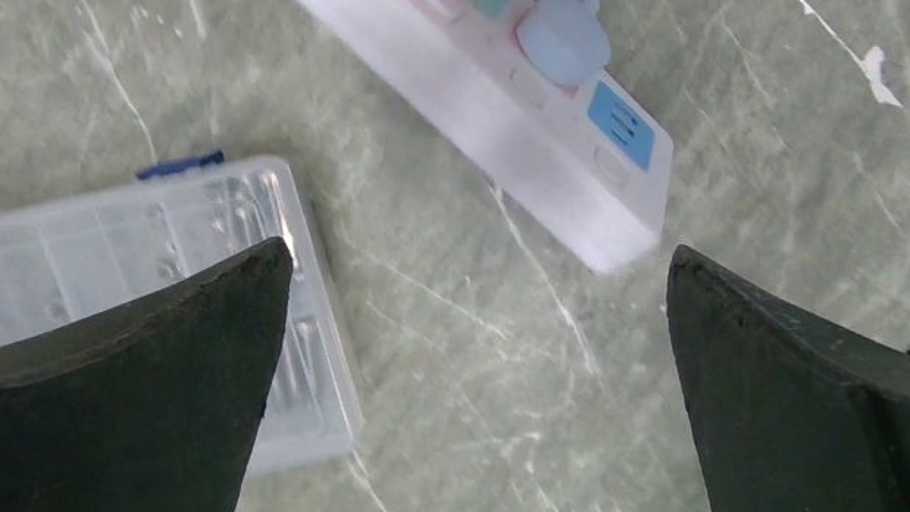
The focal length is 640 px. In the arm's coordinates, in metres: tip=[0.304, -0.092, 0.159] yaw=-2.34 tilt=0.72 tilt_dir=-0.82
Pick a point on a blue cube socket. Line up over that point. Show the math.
Blue cube socket: at (612, 114)
Spot straight below the gripper: (478, 164)
Error right in the picture ~ 0.053 m
Error up in the picture ~ 0.027 m
Picture right, in the arm's axes = (cos(yaw), sin(yaw)) = (cos(-2.34), sin(-2.34)) = (-0.696, -0.718)
Picture up, in the arm's axes = (-sin(yaw), cos(yaw)) = (0.718, -0.696)
Move = error right * picture right + error up * picture up = 0.053 * (-0.696, -0.718) + 0.027 * (0.718, -0.696) = (-0.018, -0.057) m
Target = tip + move = (0.304, -0.092) + (-0.018, -0.057) = (0.286, -0.149) m
Distance to move = sqrt((-0.018)**2 + (-0.057)**2) = 0.060 m
Lined up before moving (within 0.02 m)? 0.060 >= 0.02, so no
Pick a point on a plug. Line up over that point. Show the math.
Plug: at (563, 40)
Spot straight below the gripper: (478, 164)
Error right in the picture ~ 0.031 m
Error up in the picture ~ 0.055 m
Picture right, in the arm's axes = (cos(yaw), sin(yaw)) = (cos(-2.34), sin(-2.34)) = (-0.696, -0.718)
Picture up, in the arm's axes = (-sin(yaw), cos(yaw)) = (0.718, -0.696)
Move = error right * picture right + error up * picture up = 0.031 * (-0.696, -0.718) + 0.055 * (0.718, -0.696) = (0.018, -0.061) m
Target = tip + move = (0.304, -0.092) + (0.018, -0.061) = (0.322, -0.153) m
Distance to move = sqrt(0.018**2 + (-0.061)**2) = 0.064 m
Lined up before moving (within 0.02 m)? 0.064 >= 0.02, so no
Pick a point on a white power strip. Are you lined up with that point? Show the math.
White power strip: at (577, 153)
Spot straight below the gripper: (478, 164)
Error right in the picture ~ 0.034 m
Error up in the picture ~ 0.015 m
Picture right, in the arm's axes = (cos(yaw), sin(yaw)) = (cos(-2.34), sin(-2.34)) = (-0.696, -0.718)
Picture up, in the arm's axes = (-sin(yaw), cos(yaw)) = (0.718, -0.696)
Move = error right * picture right + error up * picture up = 0.034 * (-0.696, -0.718) + 0.015 * (0.718, -0.696) = (-0.013, -0.035) m
Target = tip + move = (0.304, -0.092) + (-0.013, -0.035) = (0.291, -0.127) m
Distance to move = sqrt((-0.013)**2 + (-0.035)**2) = 0.037 m
Lined up (within 0.02 m)? 0.037 >= 0.02, so no
